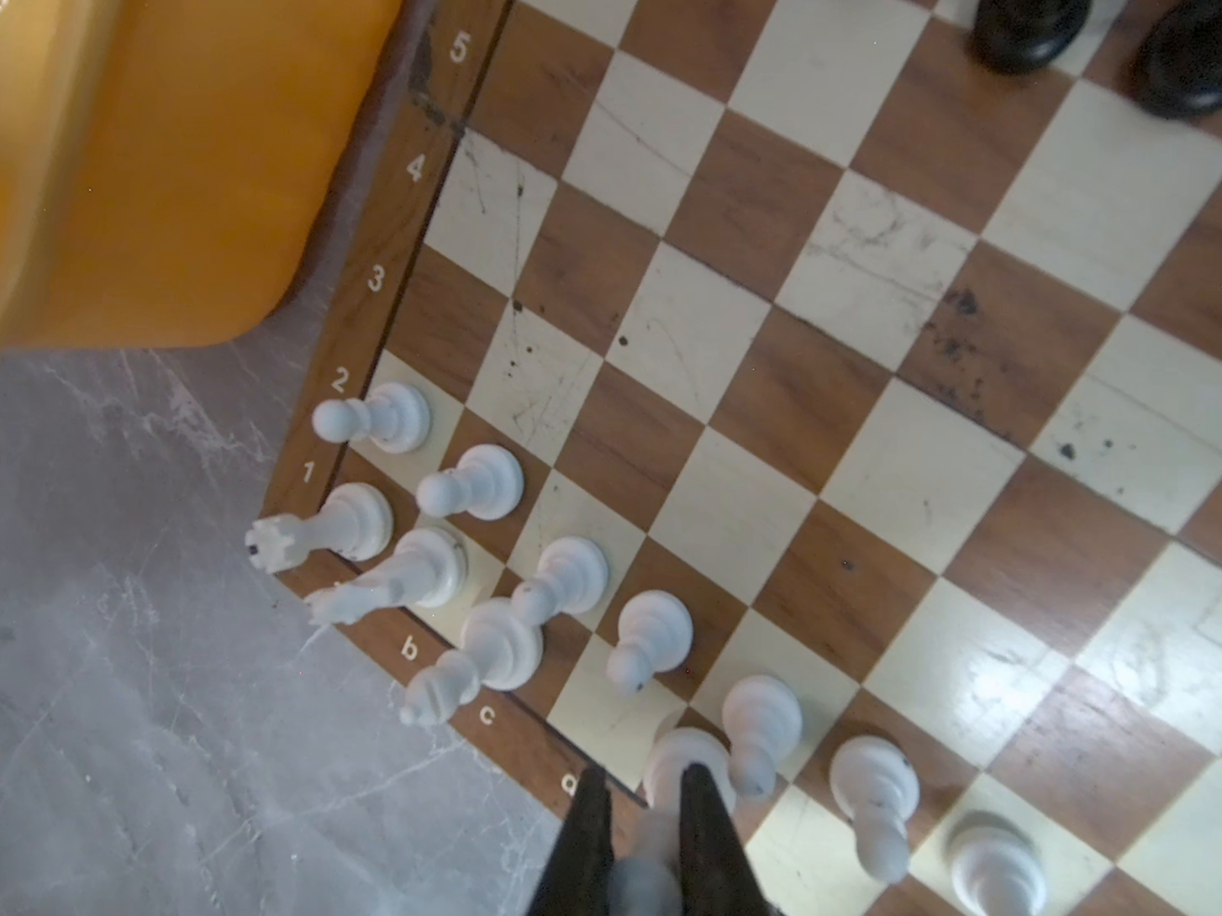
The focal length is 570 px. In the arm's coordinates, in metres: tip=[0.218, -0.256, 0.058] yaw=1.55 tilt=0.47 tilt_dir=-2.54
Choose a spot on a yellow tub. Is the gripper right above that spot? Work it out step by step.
Yellow tub: at (104, 134)
Where the gripper would land: (642, 803)
Error right in the image ≈ -0.093 m
Error up in the image ≈ 0.106 m
Image right, in the arm's axes = (cos(yaw), sin(yaw)) = (cos(1.55), sin(1.55)) = (0.021, 1.000)
Image up, in the arm's axes = (-sin(yaw), cos(yaw)) = (-1.000, 0.021)
Move = error right × image right + error up × image up = -0.093 × (0.021, 1.000) + 0.106 × (-1.000, 0.021) = (-0.108, -0.091) m
Goal = tip + move = (0.218, -0.256) + (-0.108, -0.091) = (0.110, -0.347) m
Length of the move = √((-0.108)² + (-0.091)²) = 0.141 m
Lined up (within 0.02 m)? 0.141 ≥ 0.02, so no
